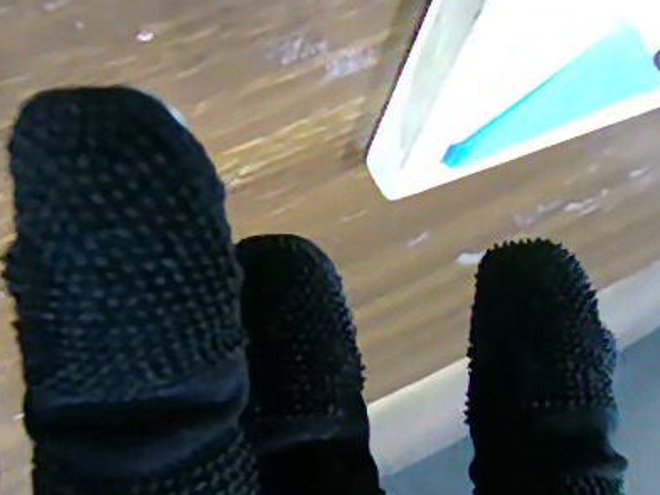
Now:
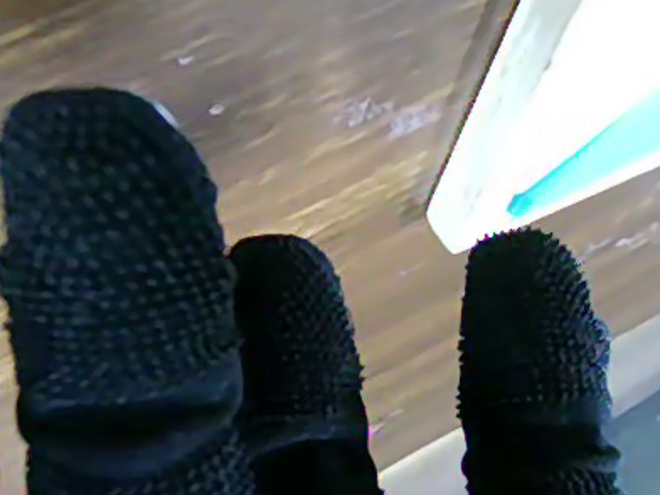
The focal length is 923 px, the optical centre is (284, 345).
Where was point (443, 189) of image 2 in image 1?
[382, 136]
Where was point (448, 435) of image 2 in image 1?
[399, 390]
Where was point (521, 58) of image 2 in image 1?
[453, 6]
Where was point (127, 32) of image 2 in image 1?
out of view
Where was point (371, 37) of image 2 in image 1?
out of view
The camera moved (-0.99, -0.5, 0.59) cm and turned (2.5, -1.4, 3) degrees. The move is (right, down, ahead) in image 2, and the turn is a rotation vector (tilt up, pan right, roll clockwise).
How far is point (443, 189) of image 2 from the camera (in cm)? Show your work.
Match in image 1: (382, 136)
Lens distortion: small
Corrected for the turn = (382, 136) rotated by (-2.5, 1.4, -3) degrees = (394, 172)
Parallax in x = 394 - 443 = -49 px
Pixels from centre = 394 - 284 = 110 px
Depth = (focal length · move right - pixels from centre · move ahead) / parallax = (923 · (-0.99) - 110 · 0.59) / (-49) = (-913.77 - 64.9) / (-49) = -978.67 / (-49) = 20.0 cm
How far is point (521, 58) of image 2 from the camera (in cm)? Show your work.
Match in image 1: (453, 6)
Lens distortion: small
Corrected for the turn = (453, 6) rotated by (-2.5, 1.4, -3) degrees = (457, 41)
Parallax in x = 457 - 521 = -64 px
Pixels from centre = 457 - 284 = 173 px
Depth = (focal length · move right - pixels from centre · move ahead) / parallax = (923 · (-0.99) - 173 · 0.59) / (-64) = (-913.77 - 102.07) / (-64) = -1015.84 / (-64) = 15.9 cm
